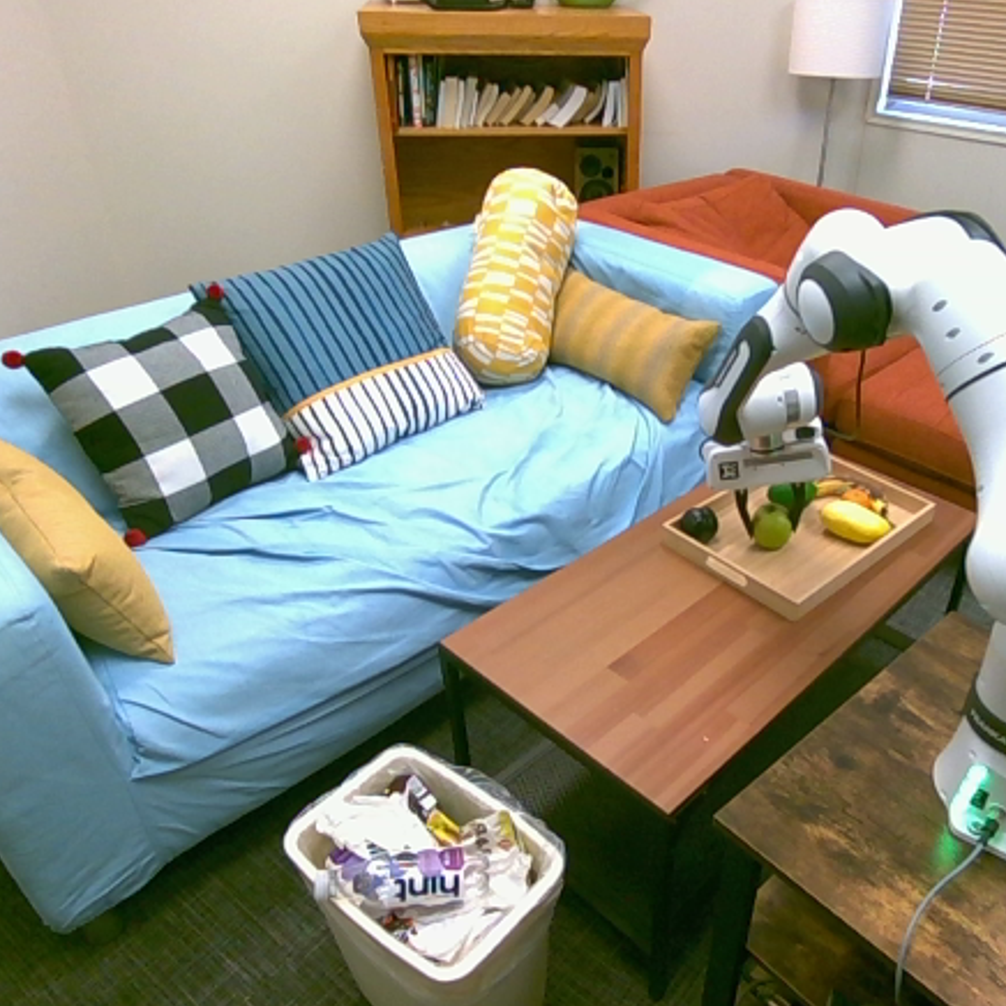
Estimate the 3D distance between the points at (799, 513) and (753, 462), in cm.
12.4
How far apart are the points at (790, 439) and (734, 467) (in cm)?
10.2
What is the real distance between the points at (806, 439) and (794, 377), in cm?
15.3
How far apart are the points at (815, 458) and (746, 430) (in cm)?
21.8
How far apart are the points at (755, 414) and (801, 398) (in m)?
0.075
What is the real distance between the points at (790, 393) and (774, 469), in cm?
19.9
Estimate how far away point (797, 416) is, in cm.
130.8
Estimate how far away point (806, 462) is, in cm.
146.4
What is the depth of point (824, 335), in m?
1.109
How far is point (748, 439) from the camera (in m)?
1.306
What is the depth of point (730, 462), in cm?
147.1
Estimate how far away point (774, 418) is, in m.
1.297
